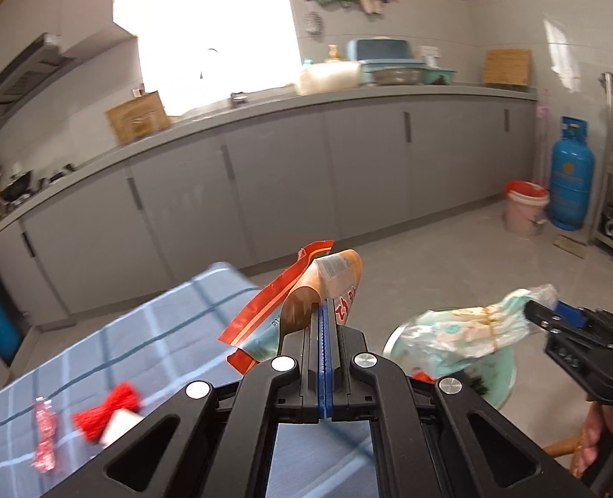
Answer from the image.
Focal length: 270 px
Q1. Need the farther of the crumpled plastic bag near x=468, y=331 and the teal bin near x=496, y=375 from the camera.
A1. The teal bin

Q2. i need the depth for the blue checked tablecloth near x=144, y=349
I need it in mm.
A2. 350 mm

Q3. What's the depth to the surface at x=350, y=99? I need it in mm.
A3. 1040 mm

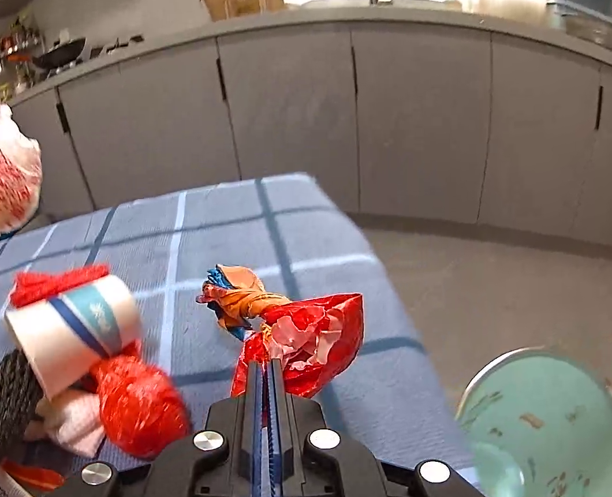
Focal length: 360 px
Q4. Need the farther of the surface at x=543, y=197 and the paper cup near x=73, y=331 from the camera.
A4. The surface at x=543, y=197

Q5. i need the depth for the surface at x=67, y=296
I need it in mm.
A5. 192 mm

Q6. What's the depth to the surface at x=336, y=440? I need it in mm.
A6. 74 mm

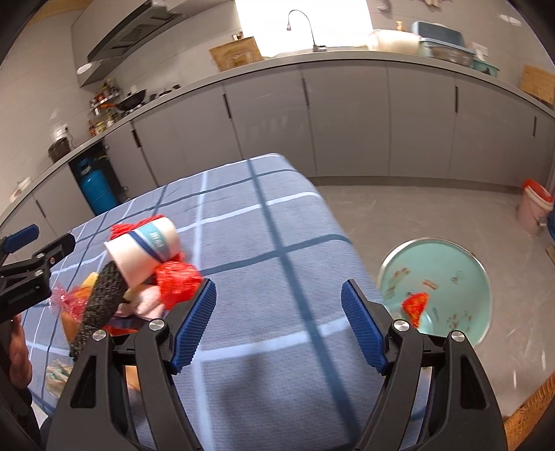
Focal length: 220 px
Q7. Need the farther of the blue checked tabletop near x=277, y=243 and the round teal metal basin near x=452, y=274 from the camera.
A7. The round teal metal basin

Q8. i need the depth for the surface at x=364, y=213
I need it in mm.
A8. 1036 mm

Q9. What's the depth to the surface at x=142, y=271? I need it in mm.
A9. 200 mm

